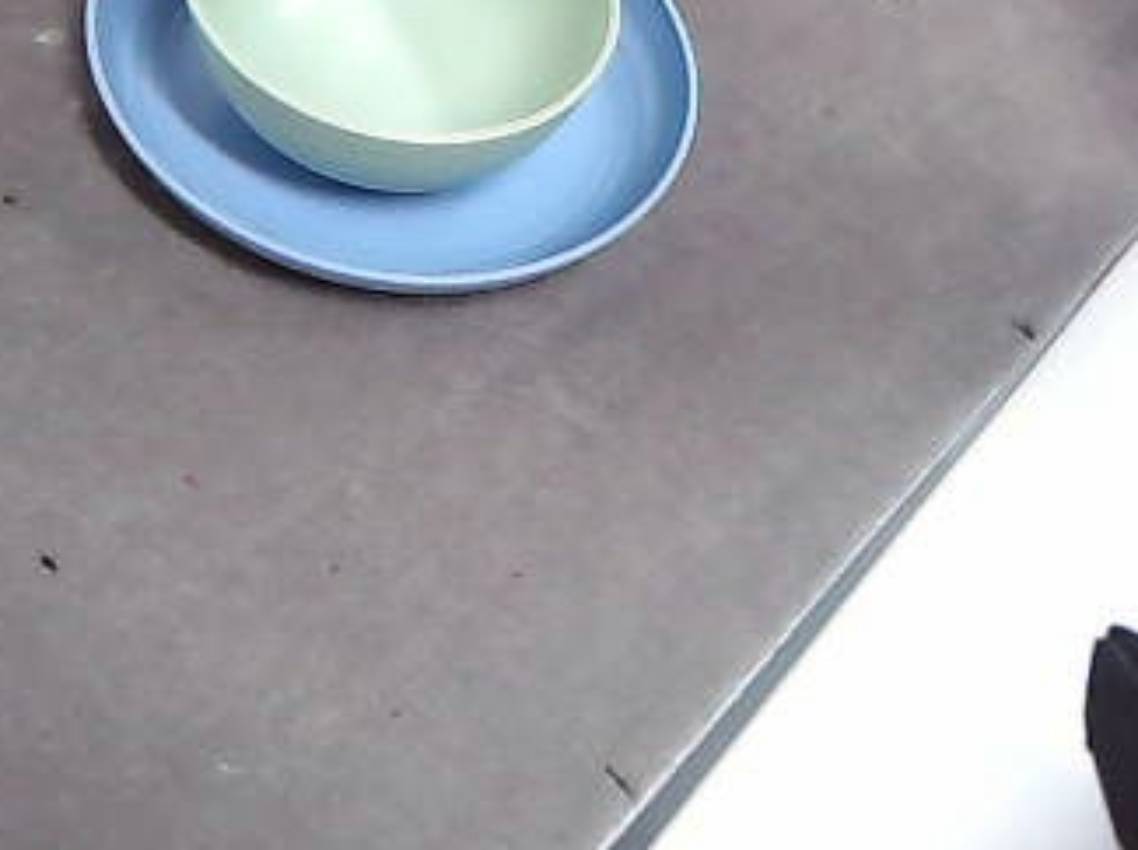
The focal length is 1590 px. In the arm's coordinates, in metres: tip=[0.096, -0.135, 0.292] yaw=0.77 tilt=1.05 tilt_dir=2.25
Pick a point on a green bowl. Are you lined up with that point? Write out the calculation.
Green bowl: at (404, 8)
Where the gripper would land if lowered vertically: below the picture
Gap right in the picture ≈ 0.002 m
Gap up in the picture ≈ 0.368 m
Picture right, in the arm's axes = (cos(yaw), sin(yaw)) = (cos(0.77), sin(0.77)) = (0.718, 0.696)
Picture up, in the arm's axes = (-sin(yaw), cos(yaw)) = (-0.696, 0.718)
Move = gap right × picture right + gap up × picture up = 0.002 × (0.718, 0.696) + 0.368 × (-0.696, 0.718) = (-0.255, 0.266) m
Goal = tip + move = (0.096, -0.135) + (-0.255, 0.266) = (-0.159, 0.131) m
Length of the move = √((-0.255)² + 0.266²) = 0.368 m
Lined up (within 0.02 m)? 0.368 ≥ 0.02, so no
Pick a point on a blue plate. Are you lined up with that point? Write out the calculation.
Blue plate: at (544, 211)
Where the gripper would land if lowered vertically: below the picture
Gap right in the picture ≈ 0.051 m
Gap up in the picture ≈ 0.290 m
Picture right, in the arm's axes = (cos(yaw), sin(yaw)) = (cos(0.77), sin(0.77)) = (0.718, 0.696)
Picture up, in the arm's axes = (-sin(yaw), cos(yaw)) = (-0.696, 0.718)
Move = gap right × picture right + gap up × picture up = 0.051 × (0.718, 0.696) + 0.290 × (-0.696, 0.718) = (-0.165, 0.244) m
Goal = tip + move = (0.096, -0.135) + (-0.165, 0.244) = (-0.069, 0.109) m
Length of the move = √((-0.165)² + 0.244²) = 0.295 m
Lined up (within 0.02 m)? 0.295 ≥ 0.02, so no
